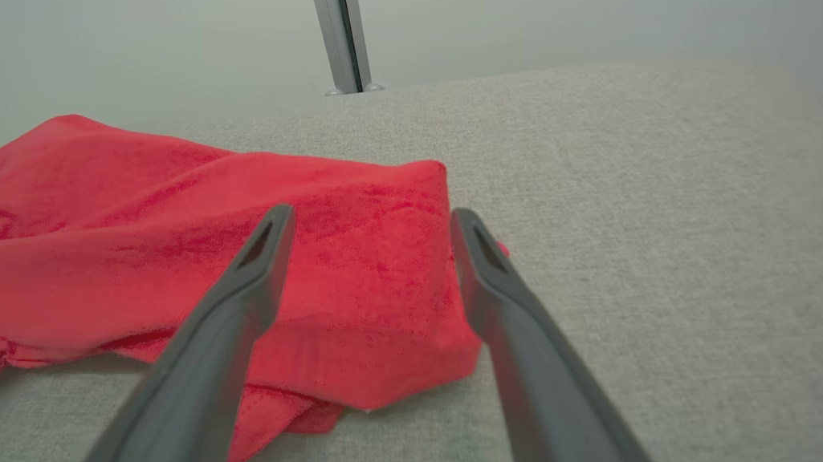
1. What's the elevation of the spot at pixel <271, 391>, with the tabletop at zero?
It's 15 mm up.
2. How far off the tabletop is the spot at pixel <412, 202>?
It's 46 mm up.
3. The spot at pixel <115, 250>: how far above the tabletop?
It's 36 mm up.
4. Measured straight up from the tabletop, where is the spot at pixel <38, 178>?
It's 31 mm up.
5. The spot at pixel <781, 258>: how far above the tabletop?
Its height is 0 mm.
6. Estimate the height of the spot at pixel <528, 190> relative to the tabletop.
It's 0 mm up.
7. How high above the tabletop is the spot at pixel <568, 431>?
It's 90 mm up.
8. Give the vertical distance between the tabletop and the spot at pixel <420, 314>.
Its height is 30 mm.
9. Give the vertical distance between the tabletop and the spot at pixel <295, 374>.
Its height is 19 mm.
